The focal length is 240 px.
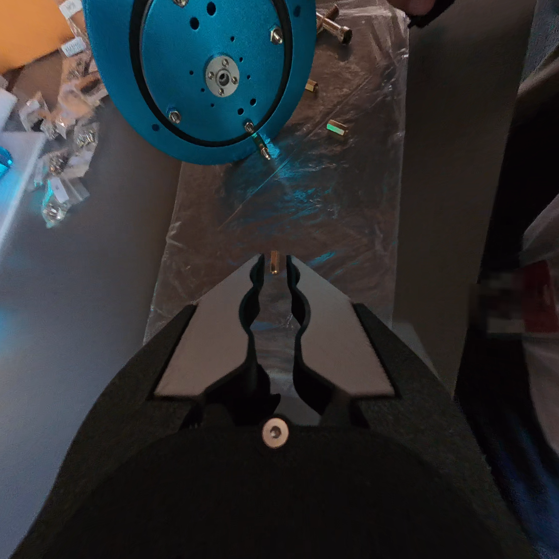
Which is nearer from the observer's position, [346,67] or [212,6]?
[212,6]

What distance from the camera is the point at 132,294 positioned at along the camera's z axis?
197 millimetres

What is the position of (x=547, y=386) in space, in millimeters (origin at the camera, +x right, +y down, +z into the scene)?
(219, 88, 194)

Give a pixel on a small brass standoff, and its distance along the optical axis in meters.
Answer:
[274,262], 0.160 meters

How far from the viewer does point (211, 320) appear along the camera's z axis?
0.283ft

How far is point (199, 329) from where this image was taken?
8.2cm

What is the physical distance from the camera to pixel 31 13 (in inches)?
11.03

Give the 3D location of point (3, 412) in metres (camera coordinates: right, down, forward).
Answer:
(-0.249, 0.120, 0.211)

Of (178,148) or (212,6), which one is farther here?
(178,148)

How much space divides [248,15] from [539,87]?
13.67 inches

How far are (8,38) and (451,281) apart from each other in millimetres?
573

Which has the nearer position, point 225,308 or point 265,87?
point 225,308

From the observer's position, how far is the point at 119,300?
0.655 ft

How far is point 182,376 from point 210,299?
0.116ft

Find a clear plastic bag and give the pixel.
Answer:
(302, 196)

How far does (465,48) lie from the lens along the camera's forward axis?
16.0 cm

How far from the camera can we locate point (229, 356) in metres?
0.073

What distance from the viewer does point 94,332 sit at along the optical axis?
200mm

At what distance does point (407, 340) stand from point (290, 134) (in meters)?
0.169

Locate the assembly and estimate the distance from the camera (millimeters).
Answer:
[205,74], 129 millimeters
